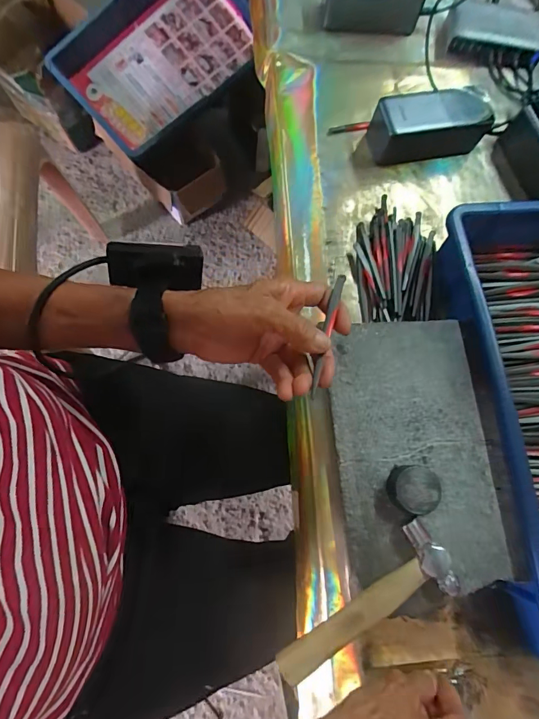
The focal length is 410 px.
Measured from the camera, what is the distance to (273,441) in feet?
1.627

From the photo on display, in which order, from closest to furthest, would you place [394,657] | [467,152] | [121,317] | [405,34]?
[121,317] → [394,657] → [467,152] → [405,34]

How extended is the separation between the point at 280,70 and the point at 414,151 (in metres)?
0.220

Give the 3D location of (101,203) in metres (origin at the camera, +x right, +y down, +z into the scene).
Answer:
(-0.429, -0.397, 1.035)

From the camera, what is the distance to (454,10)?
524mm

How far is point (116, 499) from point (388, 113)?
47.9 cm

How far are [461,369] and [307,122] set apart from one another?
350mm

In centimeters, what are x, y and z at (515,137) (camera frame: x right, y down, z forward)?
(29.4, -26.5, 48.5)

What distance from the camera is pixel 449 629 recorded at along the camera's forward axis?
0.371 metres

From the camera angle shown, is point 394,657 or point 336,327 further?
point 394,657

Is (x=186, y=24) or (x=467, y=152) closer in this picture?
(x=467, y=152)

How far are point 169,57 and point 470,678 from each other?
116.2cm

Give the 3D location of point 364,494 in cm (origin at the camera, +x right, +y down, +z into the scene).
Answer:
(8.0, 11.4, 34.2)

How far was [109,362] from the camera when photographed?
1.488 ft

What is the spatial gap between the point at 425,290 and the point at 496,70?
340mm

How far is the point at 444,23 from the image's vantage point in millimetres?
545

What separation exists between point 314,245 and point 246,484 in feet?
0.955

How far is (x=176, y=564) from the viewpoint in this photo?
0.442 metres

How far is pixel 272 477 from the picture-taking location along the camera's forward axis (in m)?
0.487

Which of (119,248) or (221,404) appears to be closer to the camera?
(119,248)

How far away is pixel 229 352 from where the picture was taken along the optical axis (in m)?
0.294

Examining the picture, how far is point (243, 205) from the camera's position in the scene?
40.72 inches

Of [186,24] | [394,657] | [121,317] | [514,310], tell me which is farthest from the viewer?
[186,24]
